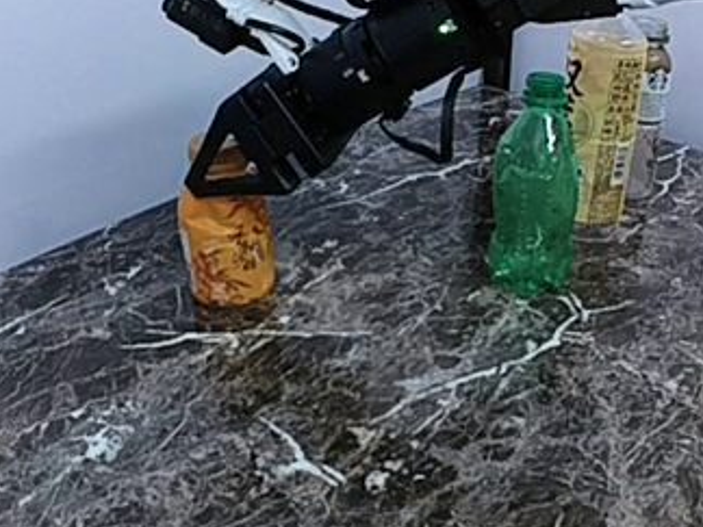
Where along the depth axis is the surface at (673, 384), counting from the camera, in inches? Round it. About 17 inches
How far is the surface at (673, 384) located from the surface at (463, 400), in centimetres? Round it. About 14 centimetres
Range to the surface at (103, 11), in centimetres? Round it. About 60 centimetres
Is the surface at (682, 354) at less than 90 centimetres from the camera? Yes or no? Yes
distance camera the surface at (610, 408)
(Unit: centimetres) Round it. About 42 centimetres
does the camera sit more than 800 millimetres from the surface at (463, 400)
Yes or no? No
